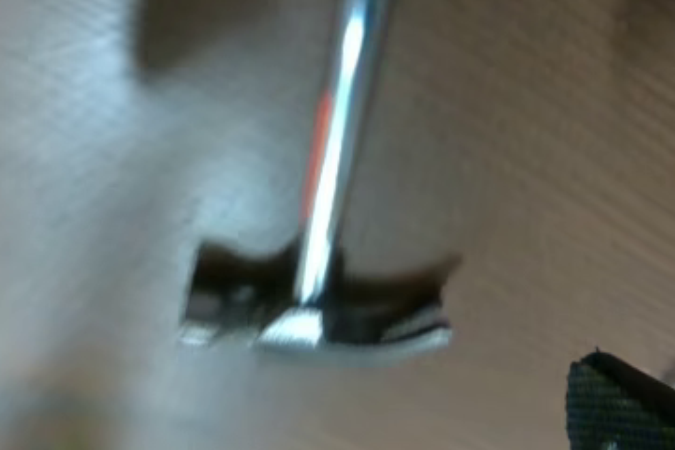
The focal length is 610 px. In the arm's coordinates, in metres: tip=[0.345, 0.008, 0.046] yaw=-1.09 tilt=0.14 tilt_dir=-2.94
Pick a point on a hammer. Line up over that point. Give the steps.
Hammer: pixel (282, 302)
Where the gripper would land: (278, 176)
Offset right in the picture: about 0.002 m
Offset up in the picture: about -0.036 m
Picture right, in the arm's axes = (cos(yaw), sin(yaw)) = (cos(-1.09), sin(-1.09)) = (0.462, -0.887)
Picture up, in the arm's axes = (-sin(yaw), cos(yaw)) = (0.887, 0.462)
Move = offset right * picture right + offset up * picture up = 0.002 * (0.462, -0.887) + (-0.036) * (0.887, 0.462) = (-0.031, -0.018) m
Goal = tip + move = (0.345, 0.008) + (-0.031, -0.018) = (0.314, -0.010) m
Length of the move = sqrt((-0.031)^2 + (-0.018)^2) = 0.036 m
Lined up to begin with (within 0.02 m)? 0.036 >= 0.02, so no
